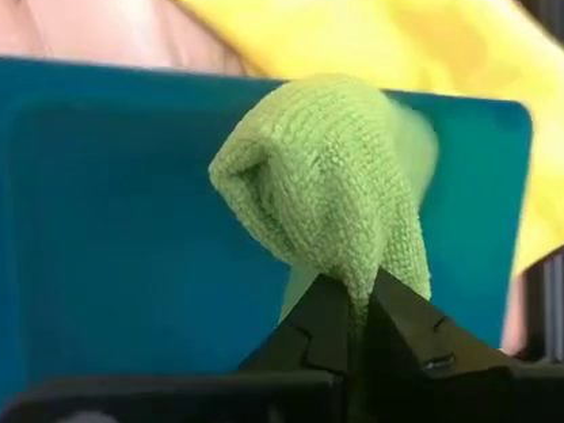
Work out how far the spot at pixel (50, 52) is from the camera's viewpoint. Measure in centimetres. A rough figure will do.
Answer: 19 cm.
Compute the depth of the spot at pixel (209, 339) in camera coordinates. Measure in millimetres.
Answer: 242 mm.
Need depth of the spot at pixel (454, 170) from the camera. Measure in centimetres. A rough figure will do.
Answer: 26 cm.
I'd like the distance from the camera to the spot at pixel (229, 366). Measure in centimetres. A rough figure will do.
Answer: 25 cm.
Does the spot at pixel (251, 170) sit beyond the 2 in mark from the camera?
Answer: Yes.
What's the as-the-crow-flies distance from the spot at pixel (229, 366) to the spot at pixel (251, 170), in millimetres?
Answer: 184 mm.
